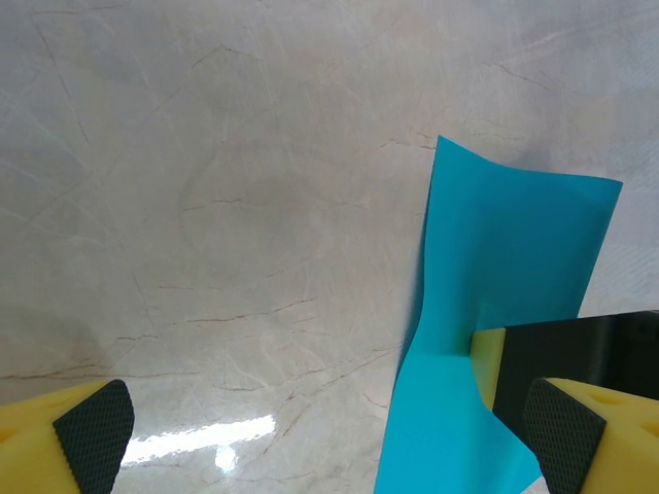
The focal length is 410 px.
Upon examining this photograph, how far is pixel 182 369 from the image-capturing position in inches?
4.43

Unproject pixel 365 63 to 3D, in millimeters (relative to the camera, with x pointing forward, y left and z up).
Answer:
(141, -14, 65)

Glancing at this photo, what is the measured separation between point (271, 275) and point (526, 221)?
0.520 ft

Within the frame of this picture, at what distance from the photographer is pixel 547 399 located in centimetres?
8.5

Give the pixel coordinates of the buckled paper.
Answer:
(505, 257)

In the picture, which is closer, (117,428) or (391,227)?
(117,428)

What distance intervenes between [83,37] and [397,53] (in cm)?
10.4

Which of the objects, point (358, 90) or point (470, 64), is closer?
point (358, 90)

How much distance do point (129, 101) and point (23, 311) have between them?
5.4 centimetres

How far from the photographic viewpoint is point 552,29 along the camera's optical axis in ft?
0.714

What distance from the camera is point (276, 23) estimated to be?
11.9cm

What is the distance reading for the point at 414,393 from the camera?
176 mm

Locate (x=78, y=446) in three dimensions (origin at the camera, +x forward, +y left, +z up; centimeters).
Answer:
(7.5, 4.6, -3.7)

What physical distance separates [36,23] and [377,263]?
120mm

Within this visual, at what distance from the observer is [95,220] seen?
0.314 ft

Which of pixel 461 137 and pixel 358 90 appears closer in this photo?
pixel 358 90

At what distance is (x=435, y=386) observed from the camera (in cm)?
18.5

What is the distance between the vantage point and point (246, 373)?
12.5 centimetres
